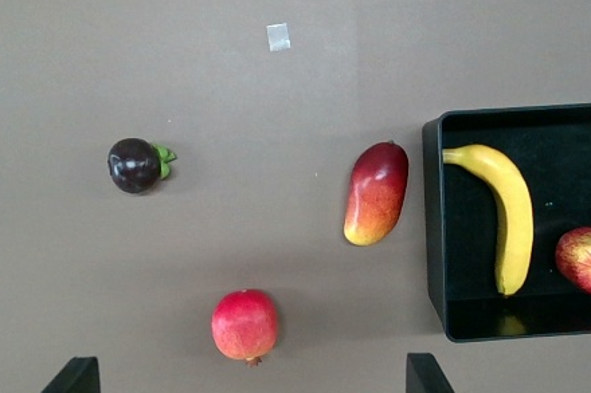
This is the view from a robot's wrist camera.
Operator: What's the camera's distance to the mango-like fruit?
[1] 10.6 in
[2] 22.5 in
Robot: [2]
Operator: Which way, and how far, should the hand shift sideways to be centered on the mango-like fruit?
[1] 4.3 in to the left
[2] 4.3 in to the right
Robot: [2]
Operator: In the gripper's camera frame: up or down to point at the mango-like fruit?
[1] up
[2] down
Robot: [1]
